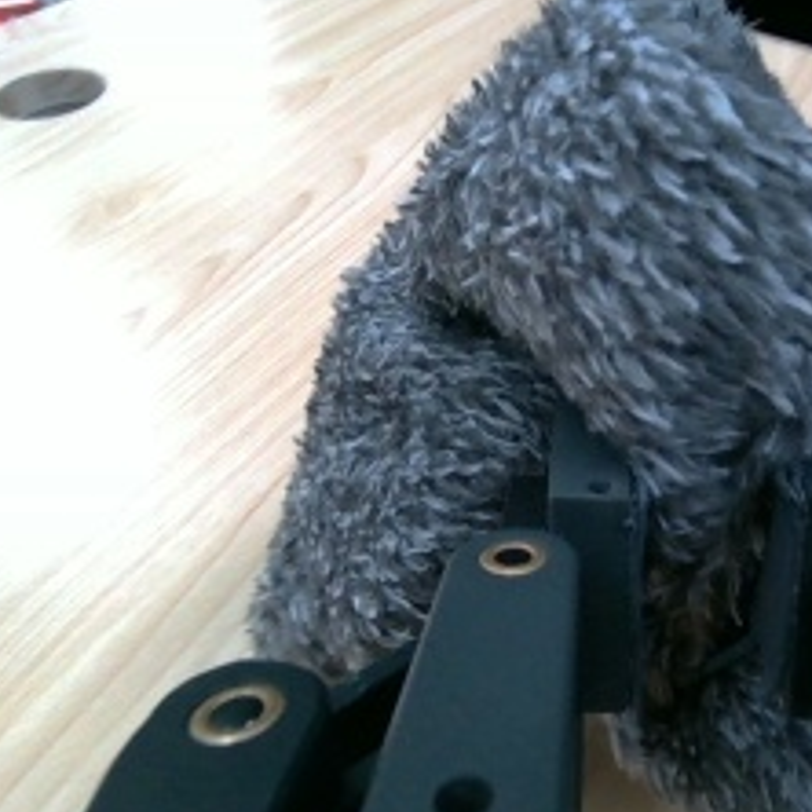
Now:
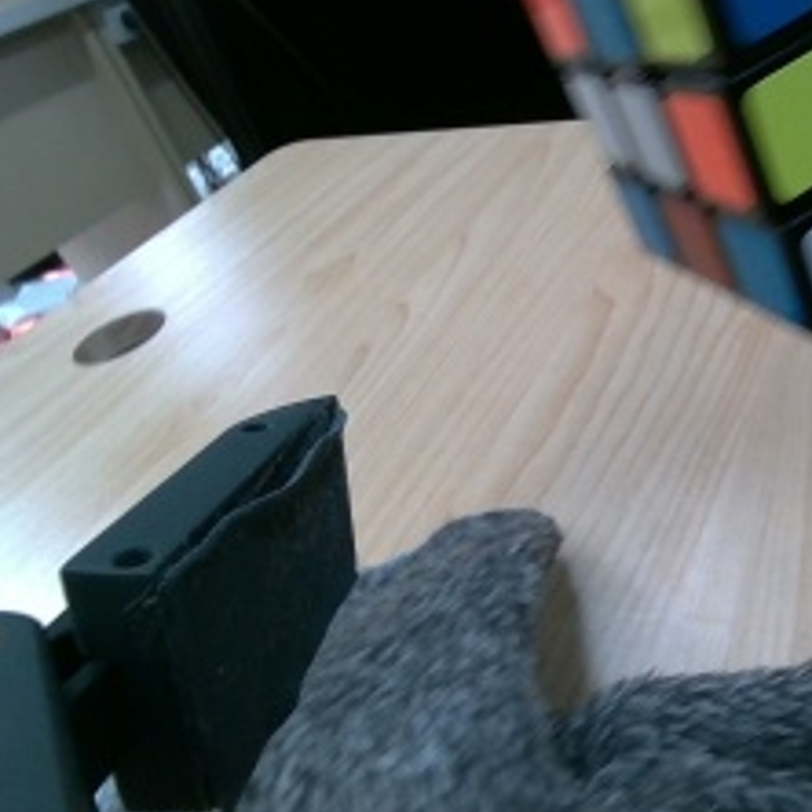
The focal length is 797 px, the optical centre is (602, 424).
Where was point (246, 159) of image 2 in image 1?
out of view
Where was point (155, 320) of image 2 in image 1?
[96, 84]
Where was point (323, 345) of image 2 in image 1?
[264, 179]
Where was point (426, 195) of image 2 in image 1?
[426, 32]
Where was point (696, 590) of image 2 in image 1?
hidden
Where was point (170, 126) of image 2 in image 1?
out of view
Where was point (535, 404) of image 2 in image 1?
hidden
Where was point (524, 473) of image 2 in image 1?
hidden
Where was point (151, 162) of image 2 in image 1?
out of view
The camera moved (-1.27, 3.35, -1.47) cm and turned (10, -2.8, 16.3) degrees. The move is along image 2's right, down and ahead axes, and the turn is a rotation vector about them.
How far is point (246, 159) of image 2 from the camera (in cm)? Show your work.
Match in image 1: out of view, so can't triangulate
Depth by eye ~ 140.3 cm
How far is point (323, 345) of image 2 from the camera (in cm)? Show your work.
Match in image 1: (264, 179)
Lens distortion: small
With the camera's turn undone = (264, 179) rotated by (-10, 2.8, -16.3) degrees = (284, 419)
Shift in y = 419 - 345 = 74 px
Pixels from centre = 419 - 424 = -5 px
Depth = (focal length * move down - pixels from centre * move ahead) / shift = (797 * 3.35 - (-5) * (-1.47)) / 74 = (2669.95 - 7.35) / 74 = 2662.6 / 74 = 36.0 cm
